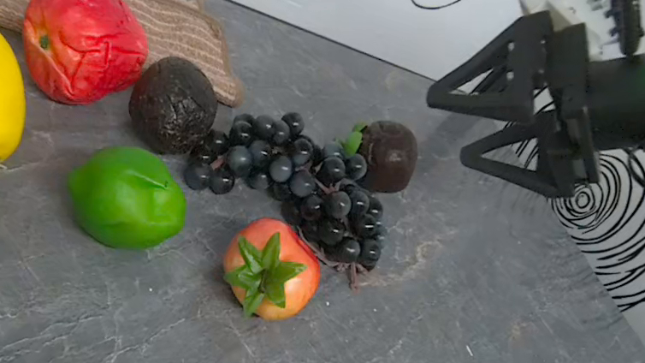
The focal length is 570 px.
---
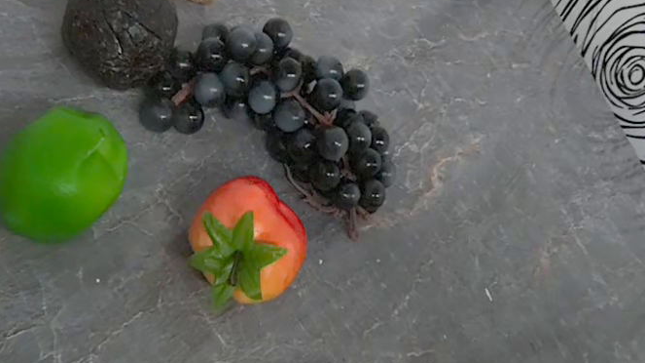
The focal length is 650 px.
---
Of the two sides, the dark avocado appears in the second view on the left.
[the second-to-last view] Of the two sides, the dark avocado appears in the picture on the left.
